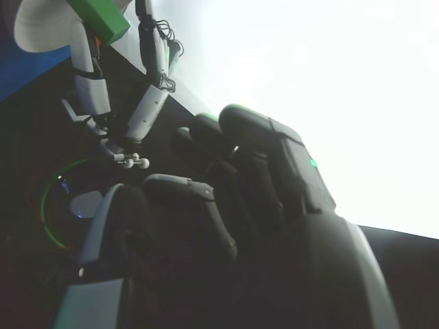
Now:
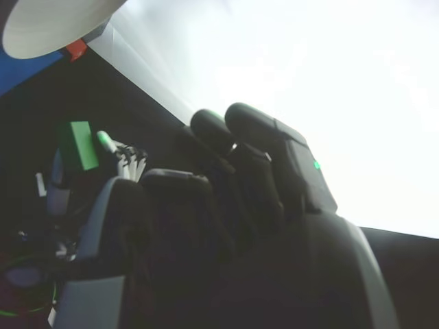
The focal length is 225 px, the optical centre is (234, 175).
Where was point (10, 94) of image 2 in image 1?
[26, 89]
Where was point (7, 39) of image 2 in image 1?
[19, 32]
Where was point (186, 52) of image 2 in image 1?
[203, 45]
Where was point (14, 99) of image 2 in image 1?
[29, 94]
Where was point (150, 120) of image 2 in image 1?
[164, 116]
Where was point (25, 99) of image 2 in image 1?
[41, 93]
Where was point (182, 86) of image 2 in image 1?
[197, 81]
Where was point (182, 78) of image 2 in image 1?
[197, 72]
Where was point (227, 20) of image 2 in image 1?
[246, 11]
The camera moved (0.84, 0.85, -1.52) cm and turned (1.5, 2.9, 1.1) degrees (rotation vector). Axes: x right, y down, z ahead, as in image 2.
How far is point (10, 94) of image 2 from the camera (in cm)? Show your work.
Same point in image 1: (26, 89)
Lens distortion: too large to triangulate
Depth by eye ≈ 35.3 cm
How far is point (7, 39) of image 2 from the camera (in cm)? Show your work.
Same point in image 1: (19, 32)
Lens distortion: too large to triangulate
Depth by eye ≈ 19.8 cm
